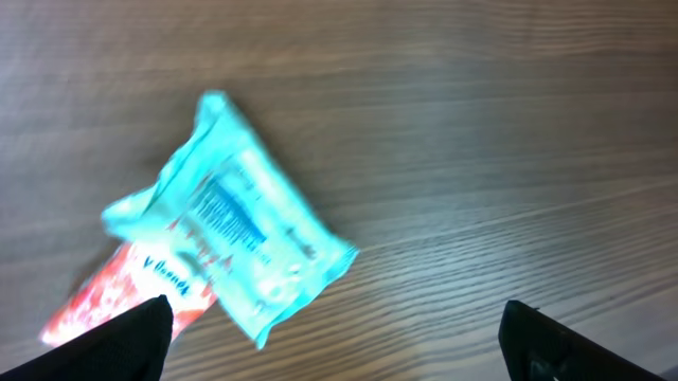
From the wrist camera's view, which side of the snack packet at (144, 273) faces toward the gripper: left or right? right
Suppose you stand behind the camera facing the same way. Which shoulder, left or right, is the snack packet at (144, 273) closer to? left
